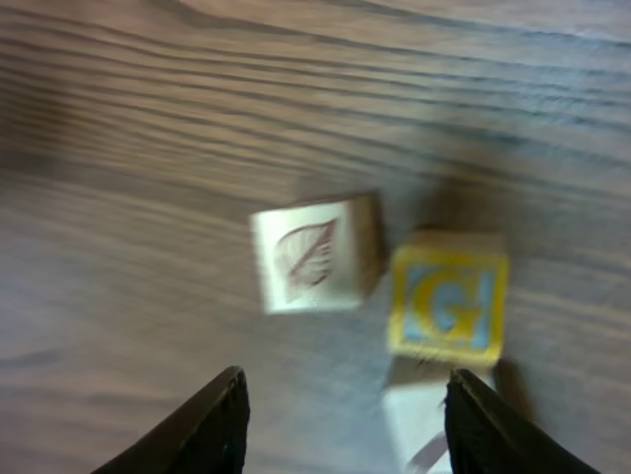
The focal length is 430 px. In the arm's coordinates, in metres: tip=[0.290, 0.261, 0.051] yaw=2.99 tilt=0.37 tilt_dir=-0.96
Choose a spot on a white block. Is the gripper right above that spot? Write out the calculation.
White block: at (417, 386)
Spot straight below the gripper: (387, 309)
Offset right in the picture ≈ 0.013 m
Offset up in the picture ≈ -0.011 m
Picture right, in the arm's axes = (cos(yaw), sin(yaw)) = (cos(2.99), sin(2.99)) = (-0.989, 0.151)
Picture up, in the arm's axes = (-sin(yaw), cos(yaw)) = (-0.151, -0.989)
Move = offset right × picture right + offset up × picture up = 0.013 × (-0.989, 0.151) + (-0.011) × (-0.151, -0.989) = (-0.011, 0.013) m
New position = tip + move = (0.290, 0.261) + (-0.011, 0.013) = (0.279, 0.274) m
Distance to move = √((-0.011)² + 0.013²) = 0.017 m
Lined up (within 0.02 m)? 0.017 < 0.02, so yes
